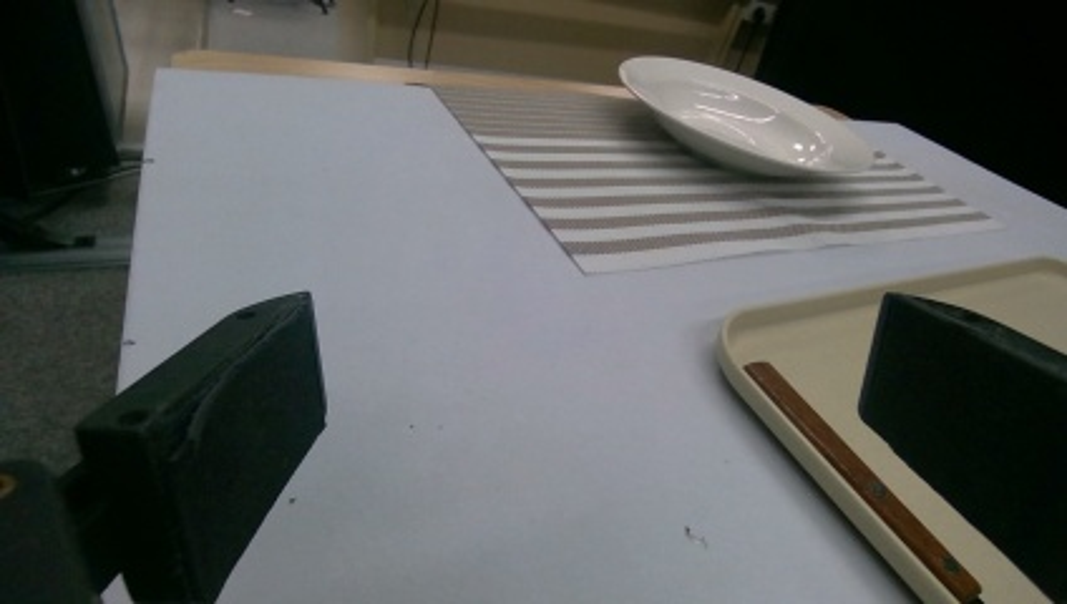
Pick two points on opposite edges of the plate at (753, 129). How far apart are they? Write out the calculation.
Real size ≈ 19.2 cm
Edge pixels: (619, 75), (857, 170)
Apparent size = √((857 − 619)² + (170 − 75)²) = 256 px
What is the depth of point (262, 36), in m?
2.246
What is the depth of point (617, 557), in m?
0.160
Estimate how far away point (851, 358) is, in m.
0.260
